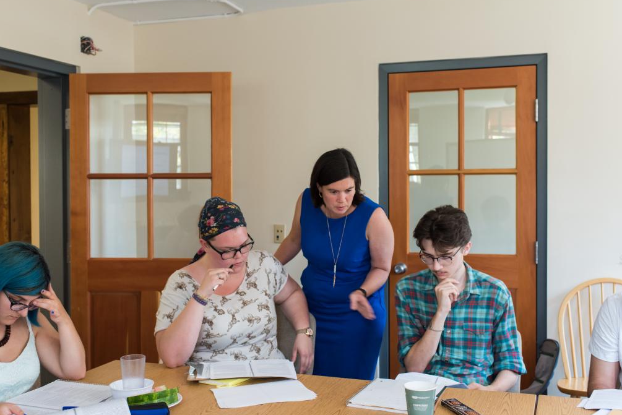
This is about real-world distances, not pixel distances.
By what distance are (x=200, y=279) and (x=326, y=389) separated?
59cm

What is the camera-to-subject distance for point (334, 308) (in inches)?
106

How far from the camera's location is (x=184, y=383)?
199 cm

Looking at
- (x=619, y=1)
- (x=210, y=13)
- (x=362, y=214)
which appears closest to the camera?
(x=362, y=214)

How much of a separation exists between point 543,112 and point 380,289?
143cm

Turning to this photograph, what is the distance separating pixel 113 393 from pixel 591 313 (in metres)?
2.47

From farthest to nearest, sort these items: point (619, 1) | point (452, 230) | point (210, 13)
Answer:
point (210, 13) > point (619, 1) > point (452, 230)

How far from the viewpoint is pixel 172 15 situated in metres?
3.93

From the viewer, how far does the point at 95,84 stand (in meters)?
3.61

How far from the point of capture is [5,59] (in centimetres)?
322

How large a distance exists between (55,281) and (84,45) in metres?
1.36

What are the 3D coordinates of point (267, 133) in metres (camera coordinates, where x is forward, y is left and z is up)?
(3.89, 0.26, 0.44)

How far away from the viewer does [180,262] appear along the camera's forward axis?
3629mm

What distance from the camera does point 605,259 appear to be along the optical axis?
3.36 metres

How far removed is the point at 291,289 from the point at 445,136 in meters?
1.58

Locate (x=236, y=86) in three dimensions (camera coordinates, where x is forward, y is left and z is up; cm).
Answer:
(394, 45, 73)

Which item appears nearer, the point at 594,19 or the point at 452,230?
the point at 452,230

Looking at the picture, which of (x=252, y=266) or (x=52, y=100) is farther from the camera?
(x=52, y=100)

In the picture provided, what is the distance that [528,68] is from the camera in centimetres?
345

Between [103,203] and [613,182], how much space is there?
2727 millimetres

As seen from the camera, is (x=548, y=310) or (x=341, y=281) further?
(x=548, y=310)

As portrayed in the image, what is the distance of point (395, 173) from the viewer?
3667 mm

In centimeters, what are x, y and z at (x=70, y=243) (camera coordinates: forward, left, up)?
(364, 134, -20)
